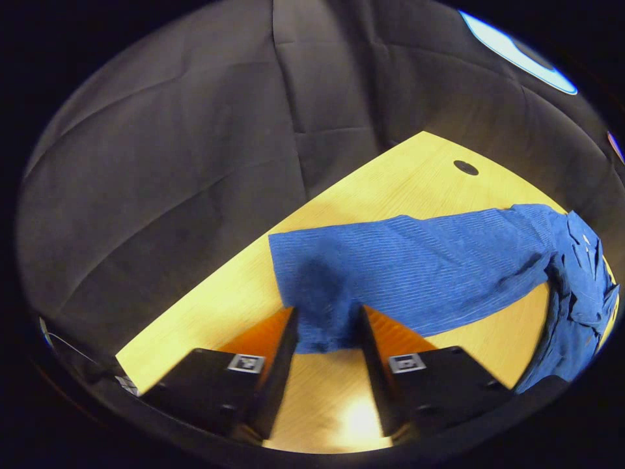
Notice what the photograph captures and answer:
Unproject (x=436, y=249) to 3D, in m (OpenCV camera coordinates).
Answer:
(0.129, 0.018, 0.188)

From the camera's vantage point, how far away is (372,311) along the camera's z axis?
0.134m

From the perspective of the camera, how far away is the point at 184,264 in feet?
1.739

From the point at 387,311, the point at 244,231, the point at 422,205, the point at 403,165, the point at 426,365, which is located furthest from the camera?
the point at 244,231

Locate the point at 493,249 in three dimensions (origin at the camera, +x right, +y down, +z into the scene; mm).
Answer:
(214, 19, 178)

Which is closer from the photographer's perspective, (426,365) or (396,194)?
(426,365)

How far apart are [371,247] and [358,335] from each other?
0.316 ft

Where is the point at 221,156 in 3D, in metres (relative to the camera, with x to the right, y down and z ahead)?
(-0.226, -0.218, 0.447)

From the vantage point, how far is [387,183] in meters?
0.275

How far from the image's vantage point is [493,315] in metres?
0.130

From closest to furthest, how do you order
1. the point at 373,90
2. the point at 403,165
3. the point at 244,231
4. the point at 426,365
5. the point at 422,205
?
1. the point at 426,365
2. the point at 422,205
3. the point at 403,165
4. the point at 373,90
5. the point at 244,231

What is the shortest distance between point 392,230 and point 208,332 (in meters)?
0.216

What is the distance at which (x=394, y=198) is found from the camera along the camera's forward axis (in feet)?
0.829

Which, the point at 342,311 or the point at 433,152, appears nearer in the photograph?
the point at 342,311

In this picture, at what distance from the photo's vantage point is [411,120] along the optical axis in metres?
0.416

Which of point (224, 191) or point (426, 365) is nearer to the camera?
point (426, 365)

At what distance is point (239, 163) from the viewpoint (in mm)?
485

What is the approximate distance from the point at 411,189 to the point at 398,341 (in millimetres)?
240

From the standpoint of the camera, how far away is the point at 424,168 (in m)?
0.298

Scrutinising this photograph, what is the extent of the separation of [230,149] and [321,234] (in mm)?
402

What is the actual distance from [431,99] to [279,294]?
0.536 meters

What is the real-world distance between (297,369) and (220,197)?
19.73 inches

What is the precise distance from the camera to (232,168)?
1.586 feet
